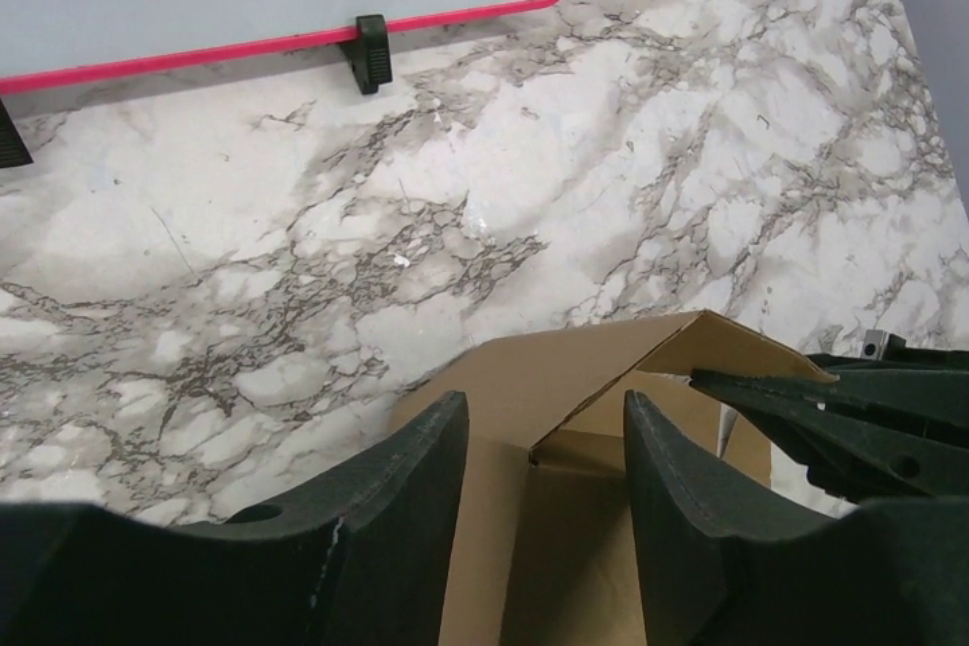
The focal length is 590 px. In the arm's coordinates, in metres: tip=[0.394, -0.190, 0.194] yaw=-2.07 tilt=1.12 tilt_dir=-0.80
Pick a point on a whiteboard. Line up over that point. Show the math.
Whiteboard: pixel (69, 41)
Where the gripper would land: (373, 415)
Gap right in the picture ≈ -0.128 m
Gap up in the picture ≈ 0.136 m
Picture right, in the arm's axes = (cos(yaw), sin(yaw)) = (cos(-2.07), sin(-2.07)) = (-0.479, -0.878)
Picture up, in the arm's axes = (-sin(yaw), cos(yaw)) = (0.878, -0.479)
Move = gap right × picture right + gap up × picture up = -0.128 × (-0.479, -0.878) + 0.136 × (0.878, -0.479) = (0.181, 0.047) m
Target = tip + move = (0.394, -0.190) + (0.181, 0.047) = (0.575, -0.143) m
Distance to move = √(0.181² + 0.047²) = 0.187 m
Lined up before the move (within 0.02 m)? 0.187 ≥ 0.02, so no
